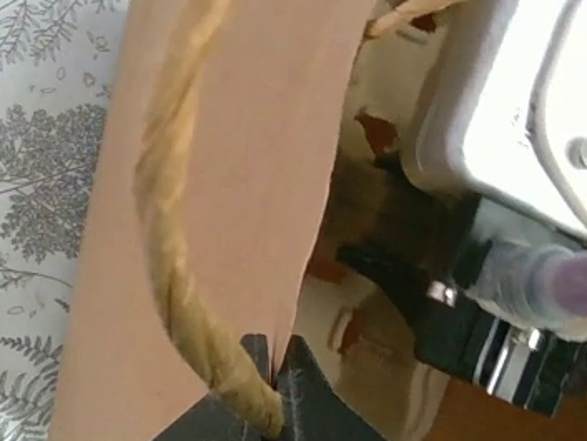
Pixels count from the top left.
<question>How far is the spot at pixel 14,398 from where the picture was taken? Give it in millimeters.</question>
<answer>~397 millimeters.</answer>
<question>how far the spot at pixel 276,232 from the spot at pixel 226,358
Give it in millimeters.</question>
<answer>~43 millimeters.</answer>
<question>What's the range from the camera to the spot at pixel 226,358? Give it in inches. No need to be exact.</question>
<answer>~4 inches.</answer>
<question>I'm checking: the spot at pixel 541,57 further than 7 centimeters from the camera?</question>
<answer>Yes.</answer>
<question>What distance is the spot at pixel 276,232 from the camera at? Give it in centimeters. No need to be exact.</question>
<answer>~14 centimeters.</answer>
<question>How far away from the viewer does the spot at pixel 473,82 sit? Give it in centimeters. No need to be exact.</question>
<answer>~12 centimeters.</answer>
